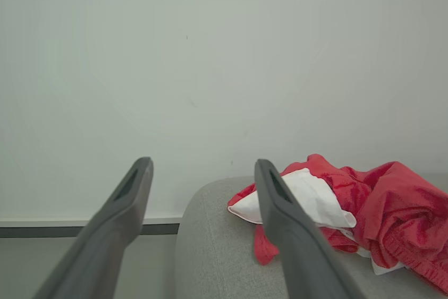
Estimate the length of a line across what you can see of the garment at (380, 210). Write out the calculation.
Physical span ≈ 10.9 cm
Opposite edges: (365, 248), (401, 163)
Span in the image = sqrt((401 - 365)^2 + (248 - 163)^2) = 92 px
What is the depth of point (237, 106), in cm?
71.1
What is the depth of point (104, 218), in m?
0.08
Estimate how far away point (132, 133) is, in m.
0.70
